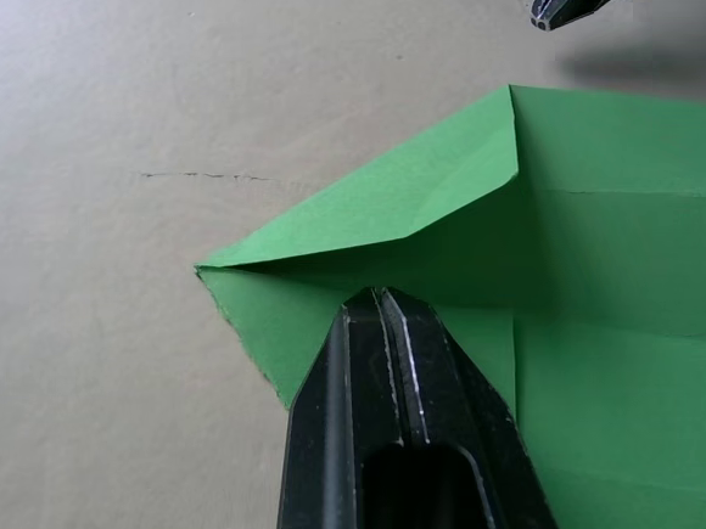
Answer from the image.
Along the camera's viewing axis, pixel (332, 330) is 8 cm out.
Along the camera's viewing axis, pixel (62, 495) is 8 cm out.
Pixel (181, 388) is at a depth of 9 cm.
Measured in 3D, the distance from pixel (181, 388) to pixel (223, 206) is 5 cm.
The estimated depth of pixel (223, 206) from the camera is 12 cm.
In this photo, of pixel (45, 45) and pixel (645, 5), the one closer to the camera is pixel (45, 45).
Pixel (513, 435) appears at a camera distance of 6 cm.
